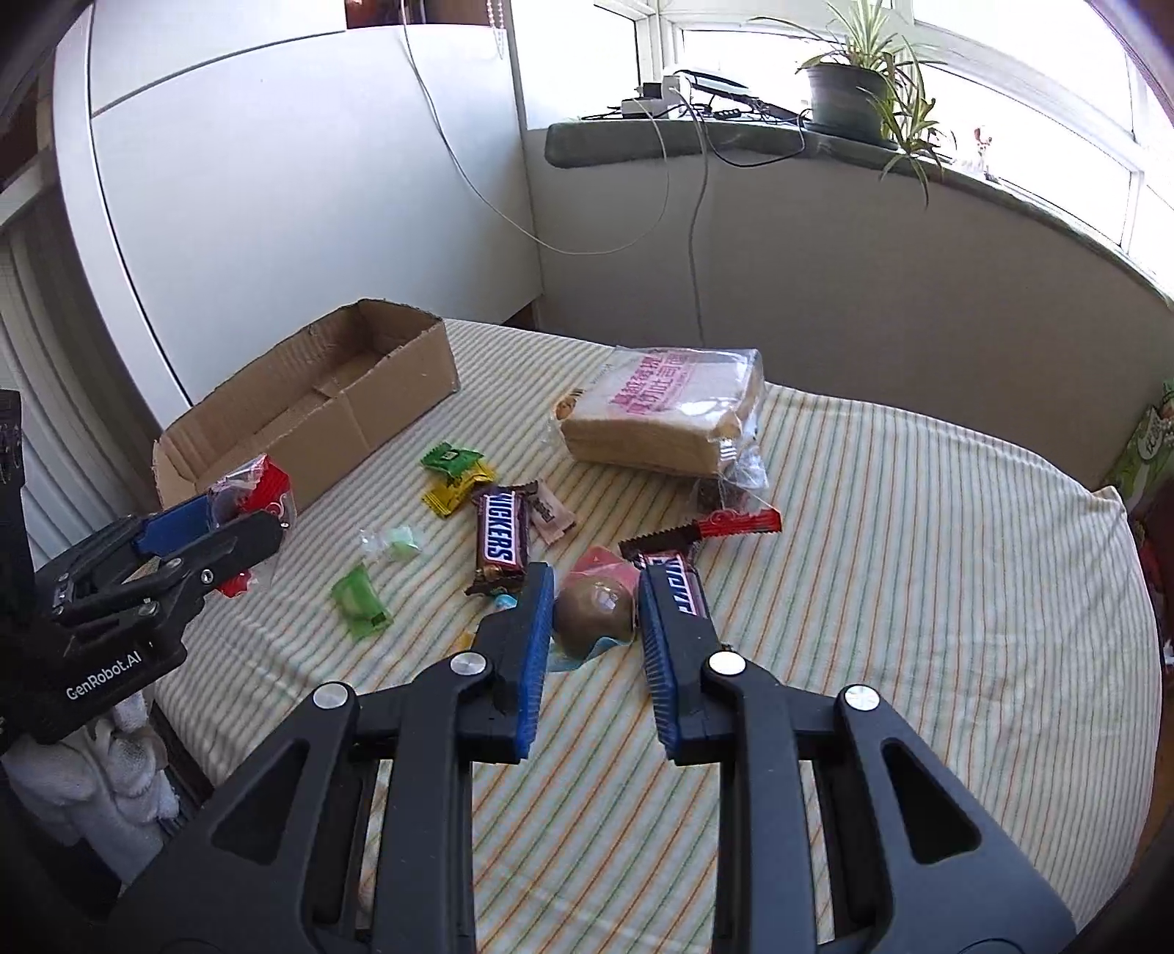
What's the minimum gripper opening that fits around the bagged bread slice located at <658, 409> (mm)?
approximately 116 millimeters
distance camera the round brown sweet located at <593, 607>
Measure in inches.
approximately 4.4 inches
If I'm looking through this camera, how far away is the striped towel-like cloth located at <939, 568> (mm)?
approximately 196 millimeters
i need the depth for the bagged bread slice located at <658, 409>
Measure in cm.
approximately 23.7 centimeters
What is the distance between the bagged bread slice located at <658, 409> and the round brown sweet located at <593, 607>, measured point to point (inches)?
approximately 5.7 inches
